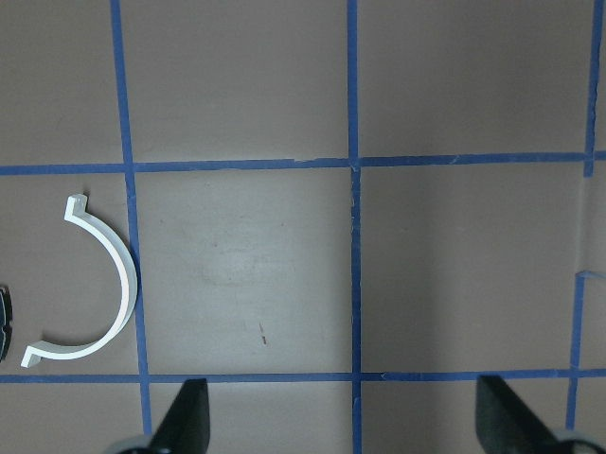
As far as I can tell, point (315, 117) is 45.4 cm from the camera.
The distance of point (568, 239) from point (315, 117) is about 29.8 cm.
Seen from the camera, point (568, 239) lies at a depth of 46.6 cm.
The estimated depth of point (569, 182) from the camera is 45.7 cm.
The range from the camera to point (16, 189) is 47.2 cm.
The distance separating point (16, 189) and point (569, 182) is roughly 58.7 cm.
